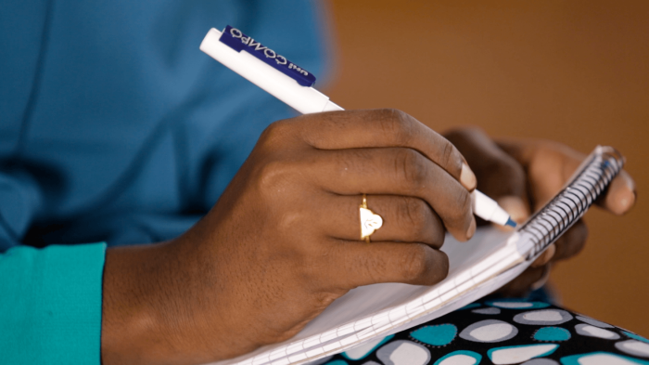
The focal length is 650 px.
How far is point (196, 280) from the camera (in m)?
0.256
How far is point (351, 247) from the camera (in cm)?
23.4
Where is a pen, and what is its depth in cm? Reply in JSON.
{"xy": [300, 89], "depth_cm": 26.3}
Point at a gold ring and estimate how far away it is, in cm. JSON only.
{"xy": [368, 221], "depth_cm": 23.2}
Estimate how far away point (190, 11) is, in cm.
38.9
